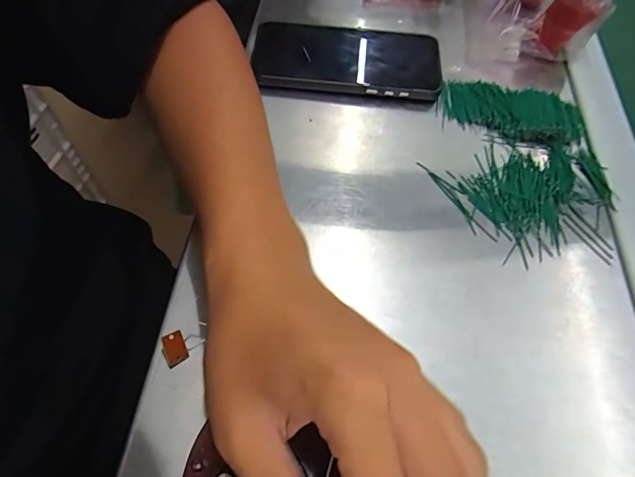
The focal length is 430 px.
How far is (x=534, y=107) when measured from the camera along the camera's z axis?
0.360m

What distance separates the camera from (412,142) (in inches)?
13.75

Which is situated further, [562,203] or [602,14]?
[602,14]

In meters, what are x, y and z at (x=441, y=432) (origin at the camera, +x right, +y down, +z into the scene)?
(0.048, 0.075, 0.168)

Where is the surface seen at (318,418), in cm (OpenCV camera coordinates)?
(0.0, 6.5, 15.6)

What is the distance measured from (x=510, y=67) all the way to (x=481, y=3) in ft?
0.223

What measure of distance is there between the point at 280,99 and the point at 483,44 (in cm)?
22.1

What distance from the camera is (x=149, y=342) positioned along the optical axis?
354 mm

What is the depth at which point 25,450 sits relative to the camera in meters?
0.306

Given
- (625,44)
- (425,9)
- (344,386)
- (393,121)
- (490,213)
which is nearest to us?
(344,386)

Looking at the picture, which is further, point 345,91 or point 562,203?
point 345,91

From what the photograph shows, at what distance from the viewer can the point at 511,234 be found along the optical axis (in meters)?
0.309

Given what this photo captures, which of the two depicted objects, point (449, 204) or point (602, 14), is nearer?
point (449, 204)

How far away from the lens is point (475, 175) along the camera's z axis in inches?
13.08

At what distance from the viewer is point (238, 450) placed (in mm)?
167

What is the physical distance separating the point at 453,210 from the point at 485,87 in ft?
0.445

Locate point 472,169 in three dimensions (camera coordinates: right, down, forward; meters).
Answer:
(0.120, -0.053, 0.335)

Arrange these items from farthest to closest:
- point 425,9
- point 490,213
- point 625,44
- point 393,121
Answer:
point 625,44 > point 425,9 > point 393,121 > point 490,213

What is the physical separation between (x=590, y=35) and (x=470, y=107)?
147 millimetres

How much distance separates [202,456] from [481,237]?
22.4 centimetres

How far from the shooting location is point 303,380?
0.160m

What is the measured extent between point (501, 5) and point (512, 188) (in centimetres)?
18.5

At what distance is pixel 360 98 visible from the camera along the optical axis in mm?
371
